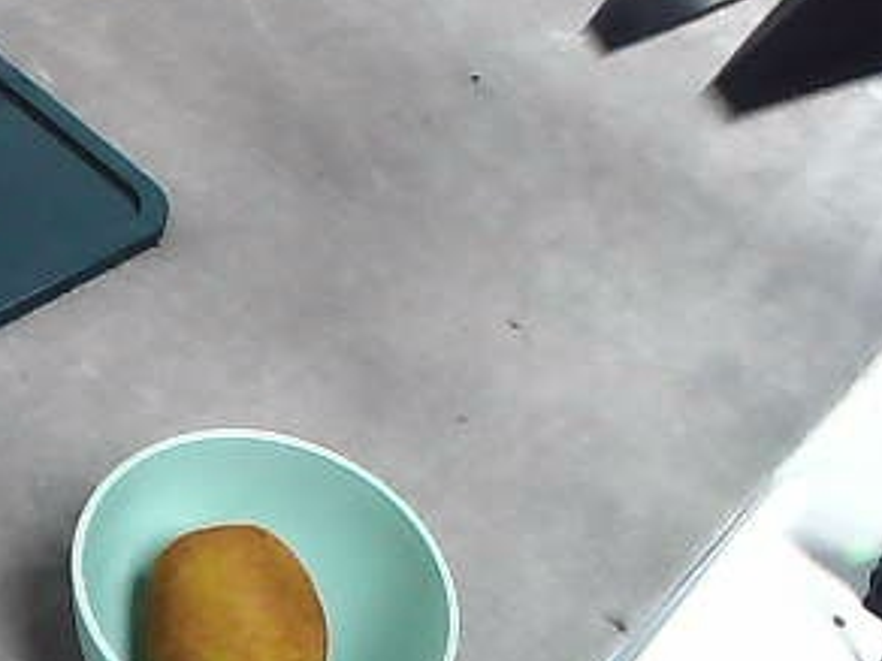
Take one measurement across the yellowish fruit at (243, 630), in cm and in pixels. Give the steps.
Physical size ≈ 5.8 cm
Opposite edges: (140, 630), (327, 630)
Size in pixels = 327 - 140 = 187 px
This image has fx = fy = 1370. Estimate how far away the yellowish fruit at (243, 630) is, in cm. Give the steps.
Distance = focal length · physical size / size in pixels = 1370 · 5.8 / 187 = 42.5 cm
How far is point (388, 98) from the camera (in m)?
0.72
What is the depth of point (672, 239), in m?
0.71
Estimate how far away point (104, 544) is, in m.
0.43
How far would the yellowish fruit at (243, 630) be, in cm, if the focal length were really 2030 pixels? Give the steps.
Distance = focal length · physical size / size in pixels = 2030 · 5.8 / 187 = 63.0 cm
